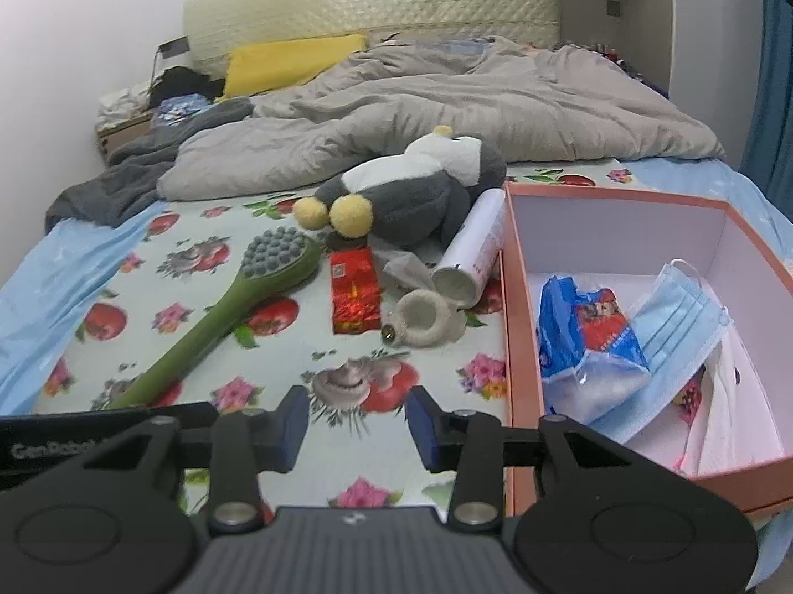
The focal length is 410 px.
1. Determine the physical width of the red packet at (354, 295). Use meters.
0.059 m.
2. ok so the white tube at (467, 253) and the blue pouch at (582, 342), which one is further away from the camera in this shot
The white tube.
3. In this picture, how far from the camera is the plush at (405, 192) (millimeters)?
465 mm.
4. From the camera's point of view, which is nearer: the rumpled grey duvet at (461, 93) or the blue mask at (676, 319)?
The blue mask.
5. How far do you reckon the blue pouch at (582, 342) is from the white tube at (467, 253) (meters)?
0.174 m.
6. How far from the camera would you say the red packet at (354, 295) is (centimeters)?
46.6 cm.
